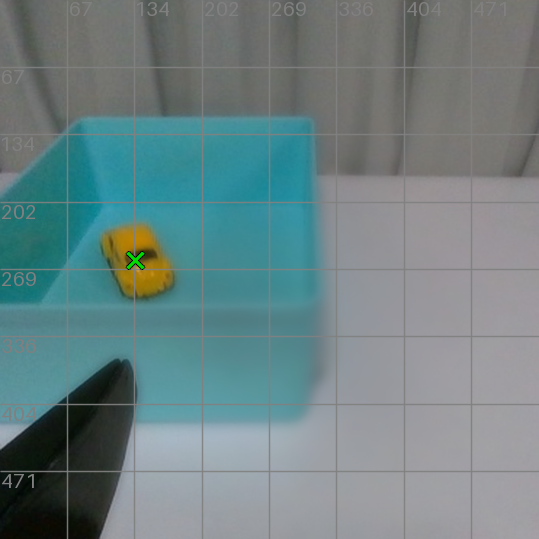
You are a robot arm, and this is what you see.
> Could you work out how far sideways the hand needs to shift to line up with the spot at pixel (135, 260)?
For the spot at pixel (135, 260): 15.1 cm left.
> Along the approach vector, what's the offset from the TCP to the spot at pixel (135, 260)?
About 33.4 cm, forward only.
